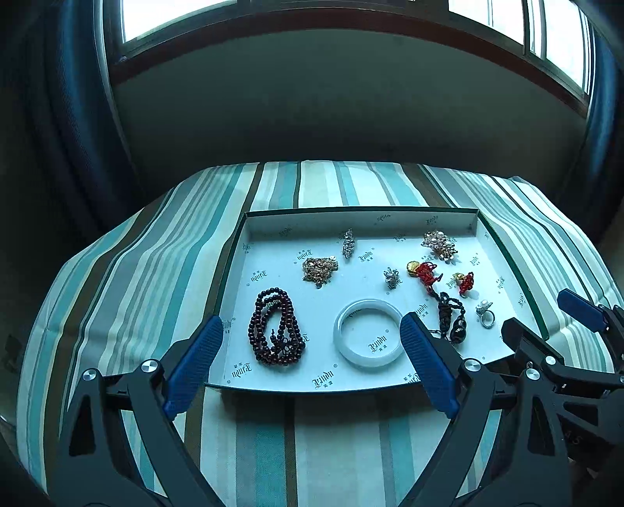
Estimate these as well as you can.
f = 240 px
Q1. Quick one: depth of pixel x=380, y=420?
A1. 6.1in.

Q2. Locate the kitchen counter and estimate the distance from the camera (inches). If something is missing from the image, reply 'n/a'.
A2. n/a

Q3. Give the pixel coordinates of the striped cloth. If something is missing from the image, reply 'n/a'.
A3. x=156, y=273

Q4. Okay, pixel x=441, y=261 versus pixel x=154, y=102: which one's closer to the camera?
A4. Pixel x=441, y=261.

